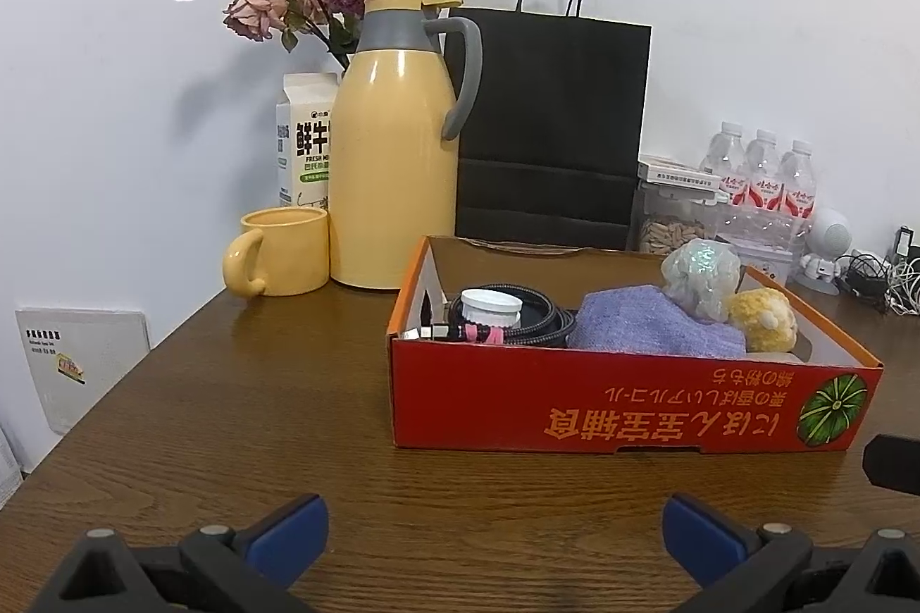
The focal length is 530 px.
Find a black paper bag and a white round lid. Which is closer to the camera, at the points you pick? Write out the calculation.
Black paper bag: pixel (552, 130), depth ≈ 60.1 cm
White round lid: pixel (482, 299), depth ≈ 34.5 cm
Depths: 34.5 < 60.1
Closer to the camera: white round lid
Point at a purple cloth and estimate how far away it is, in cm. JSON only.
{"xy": [642, 321], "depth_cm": 37.0}
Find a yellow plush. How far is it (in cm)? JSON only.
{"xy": [763, 315], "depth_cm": 35.2}
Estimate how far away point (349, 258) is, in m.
0.527
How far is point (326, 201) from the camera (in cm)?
58.1
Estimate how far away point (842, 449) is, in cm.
32.7
